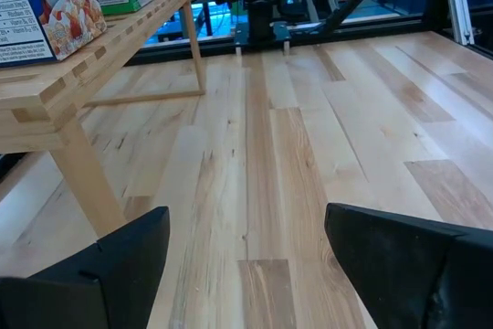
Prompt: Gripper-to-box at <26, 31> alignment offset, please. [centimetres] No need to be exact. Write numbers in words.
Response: left: eleven centimetres / up: seven centimetres

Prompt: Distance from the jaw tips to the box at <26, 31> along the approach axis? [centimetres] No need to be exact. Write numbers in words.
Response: seven centimetres

